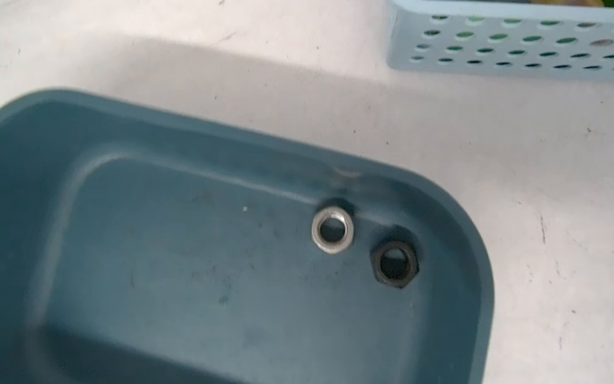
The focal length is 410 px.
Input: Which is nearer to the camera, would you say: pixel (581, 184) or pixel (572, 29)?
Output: pixel (572, 29)
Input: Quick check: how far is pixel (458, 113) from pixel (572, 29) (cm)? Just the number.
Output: 7.4
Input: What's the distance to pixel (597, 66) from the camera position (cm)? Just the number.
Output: 20.8
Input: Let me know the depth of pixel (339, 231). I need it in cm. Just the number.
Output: 23.3
